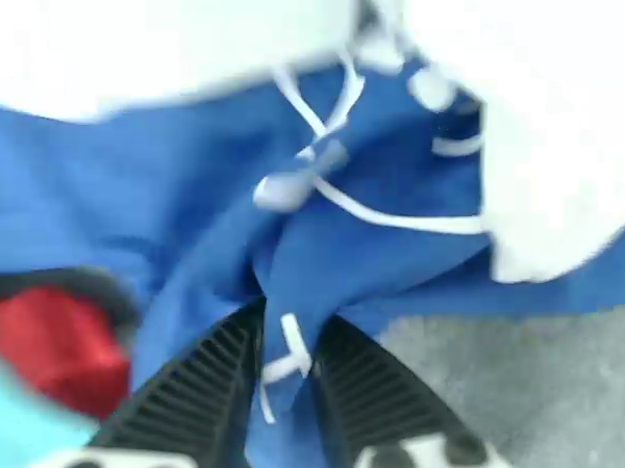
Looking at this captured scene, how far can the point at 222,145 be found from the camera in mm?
142

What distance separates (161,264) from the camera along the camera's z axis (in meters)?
0.157

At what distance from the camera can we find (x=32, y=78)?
5.14 inches

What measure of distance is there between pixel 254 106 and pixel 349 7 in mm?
38

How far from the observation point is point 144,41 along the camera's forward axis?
0.127m

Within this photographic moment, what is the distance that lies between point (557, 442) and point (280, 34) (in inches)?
8.58

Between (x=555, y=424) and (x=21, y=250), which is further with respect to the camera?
(x=555, y=424)

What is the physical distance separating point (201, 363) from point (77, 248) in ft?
0.251

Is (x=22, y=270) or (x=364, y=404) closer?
(x=364, y=404)

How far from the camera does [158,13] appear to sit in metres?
0.124

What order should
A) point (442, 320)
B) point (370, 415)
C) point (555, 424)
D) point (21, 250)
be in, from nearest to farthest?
point (370, 415)
point (21, 250)
point (442, 320)
point (555, 424)

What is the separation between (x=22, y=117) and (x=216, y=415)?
10.6 cm

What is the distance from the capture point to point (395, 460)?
75 millimetres

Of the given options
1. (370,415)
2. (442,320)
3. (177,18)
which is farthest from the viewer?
(442,320)

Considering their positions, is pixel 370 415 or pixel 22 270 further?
pixel 22 270

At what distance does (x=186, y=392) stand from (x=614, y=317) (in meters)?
0.178

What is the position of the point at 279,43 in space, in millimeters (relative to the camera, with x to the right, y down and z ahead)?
(-9, -53, 129)

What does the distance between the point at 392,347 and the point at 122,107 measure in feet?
0.444

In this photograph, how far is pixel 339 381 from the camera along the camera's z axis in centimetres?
10.0

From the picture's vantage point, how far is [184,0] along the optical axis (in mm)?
123

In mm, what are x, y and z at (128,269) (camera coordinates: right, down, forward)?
(-62, 12, 159)

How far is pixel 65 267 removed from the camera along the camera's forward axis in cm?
16.8

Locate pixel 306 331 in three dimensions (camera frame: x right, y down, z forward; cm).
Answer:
(-0.1, 2.4, 11.6)
